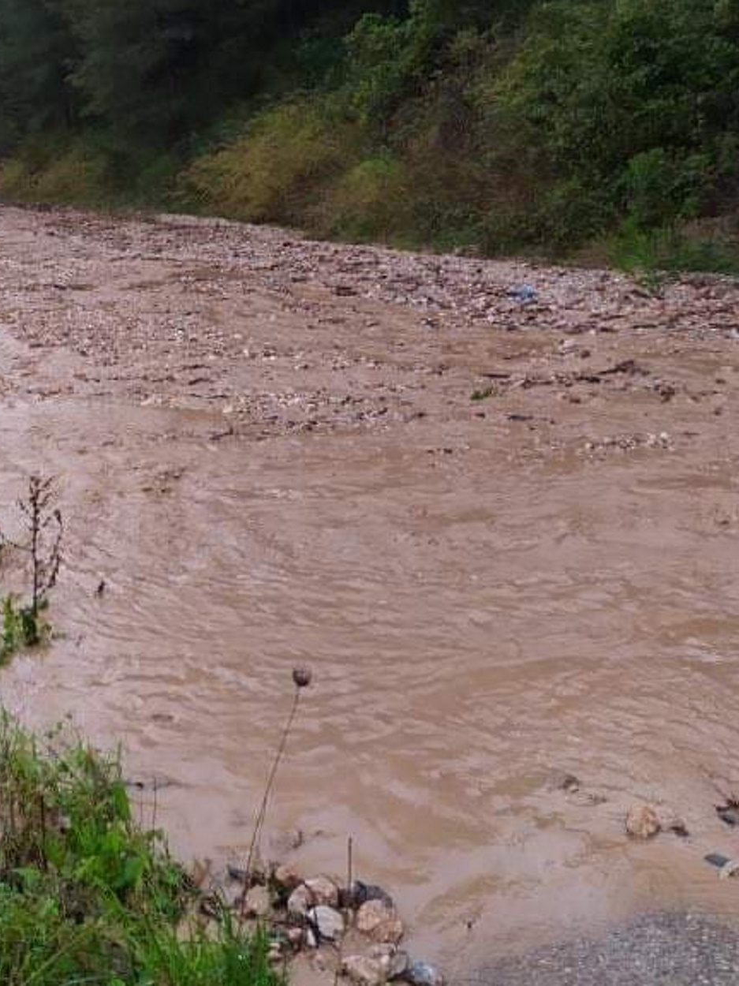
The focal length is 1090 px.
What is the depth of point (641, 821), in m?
3.227
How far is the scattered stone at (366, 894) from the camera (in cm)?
302.5
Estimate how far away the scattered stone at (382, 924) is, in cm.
290.8
